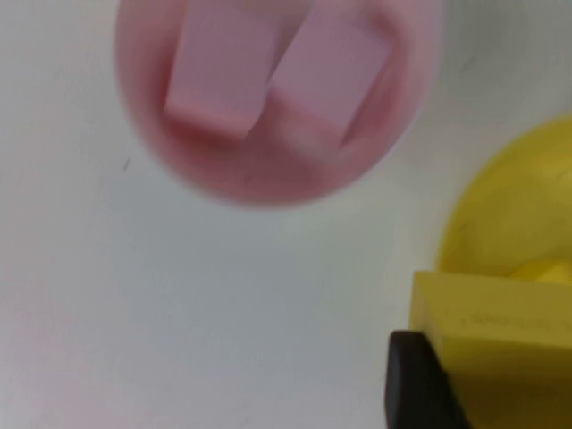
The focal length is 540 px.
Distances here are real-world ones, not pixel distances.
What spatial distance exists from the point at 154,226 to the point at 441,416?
195mm

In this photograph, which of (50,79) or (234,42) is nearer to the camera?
(234,42)

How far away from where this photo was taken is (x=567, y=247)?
0.789 ft

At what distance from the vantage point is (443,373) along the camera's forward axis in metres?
0.098

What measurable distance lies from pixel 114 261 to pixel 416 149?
0.493ft

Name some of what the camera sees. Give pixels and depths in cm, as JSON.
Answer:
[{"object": "pink bowl", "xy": [269, 191], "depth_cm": 25.0}, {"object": "yellow bowl", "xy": [509, 215], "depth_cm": 24.2}]

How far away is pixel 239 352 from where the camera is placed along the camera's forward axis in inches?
9.91

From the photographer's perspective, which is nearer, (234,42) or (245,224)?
(234,42)

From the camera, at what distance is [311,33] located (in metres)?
0.226

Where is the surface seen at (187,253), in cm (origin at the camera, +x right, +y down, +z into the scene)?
(-4.6, 1.3, 25.5)

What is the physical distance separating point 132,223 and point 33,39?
100 millimetres

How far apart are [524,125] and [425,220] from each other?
0.201 feet

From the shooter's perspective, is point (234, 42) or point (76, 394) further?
point (76, 394)

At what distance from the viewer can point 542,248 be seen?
24.1 cm

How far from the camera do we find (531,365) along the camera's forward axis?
0.116 metres

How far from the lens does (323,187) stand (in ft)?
0.820

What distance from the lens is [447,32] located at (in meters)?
0.251

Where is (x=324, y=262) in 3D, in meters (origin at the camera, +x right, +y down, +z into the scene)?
(0.019, 0.017, 0.251)
